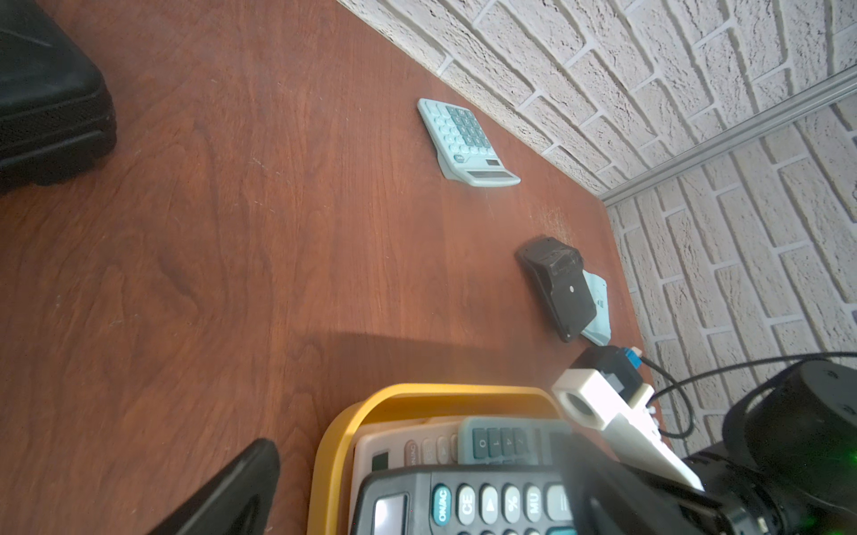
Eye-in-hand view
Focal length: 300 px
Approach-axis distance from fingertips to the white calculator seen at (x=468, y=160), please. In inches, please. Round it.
14
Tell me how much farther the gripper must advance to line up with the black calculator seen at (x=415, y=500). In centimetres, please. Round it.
3
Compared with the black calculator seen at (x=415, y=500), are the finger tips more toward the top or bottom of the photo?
top
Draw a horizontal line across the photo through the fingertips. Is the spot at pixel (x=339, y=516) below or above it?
below
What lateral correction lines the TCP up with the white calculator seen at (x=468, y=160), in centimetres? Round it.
6 right
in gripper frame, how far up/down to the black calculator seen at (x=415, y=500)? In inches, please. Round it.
3 down
